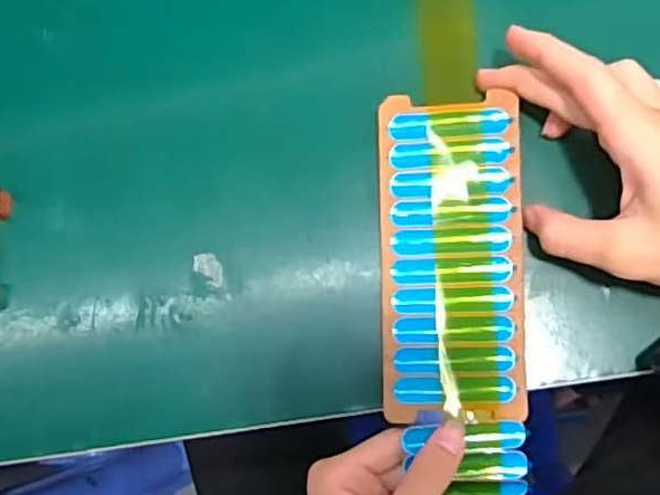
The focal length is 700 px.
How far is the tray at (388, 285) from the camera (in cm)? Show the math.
Opposite edges: (489, 89), (498, 419)
Actual size ≈ 17.4 cm
Size in pixels = √((498 − 489)² + (419 − 89)²) = 330 px
Distance = focal length × actual size ÷ size in pixels = 700 × 17.4 ÷ 330 = 36.9 cm
